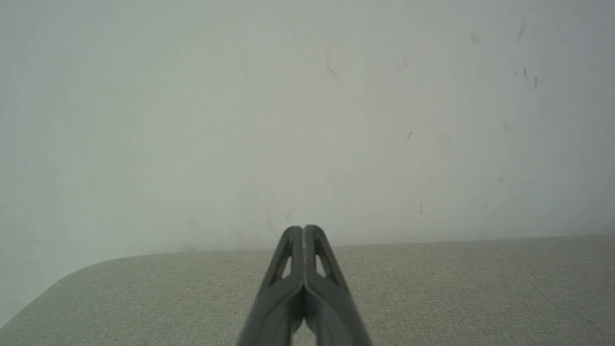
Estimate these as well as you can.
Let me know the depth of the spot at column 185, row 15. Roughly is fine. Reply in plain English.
The spot at column 185, row 15 has a depth from the camera of 446 millimeters.
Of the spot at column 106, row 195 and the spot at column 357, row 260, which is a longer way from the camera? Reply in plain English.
Seen from the camera, of the spot at column 106, row 195 and the spot at column 357, row 260 the further one is the spot at column 106, row 195.
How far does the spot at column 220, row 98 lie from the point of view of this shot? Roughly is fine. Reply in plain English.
From the viewpoint of this photo, the spot at column 220, row 98 is 488 millimeters away.
